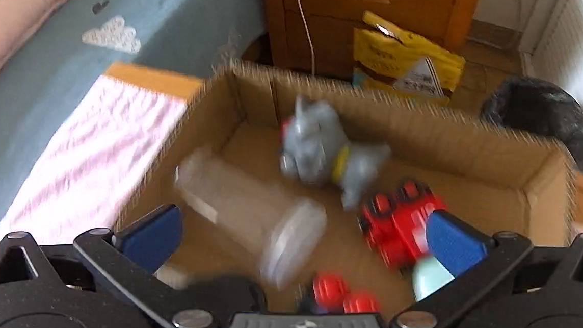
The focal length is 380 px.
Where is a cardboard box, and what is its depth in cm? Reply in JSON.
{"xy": [498, 178], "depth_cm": 25.4}
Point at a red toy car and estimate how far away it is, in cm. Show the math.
Pixel: (393, 222)
Edges: (374, 248), (433, 194)
Apparent span = √((433 - 374)² + (248 - 194)²) = 80 px
True span ≈ 5.1 cm
Depth = focal length × true span / apparent span = 380 × 5.1 / 80 = 24.2 cm
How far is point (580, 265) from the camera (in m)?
0.067
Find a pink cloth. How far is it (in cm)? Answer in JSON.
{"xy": [79, 185], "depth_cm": 29.4}
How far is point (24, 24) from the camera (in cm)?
55.7
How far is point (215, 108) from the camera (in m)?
0.268
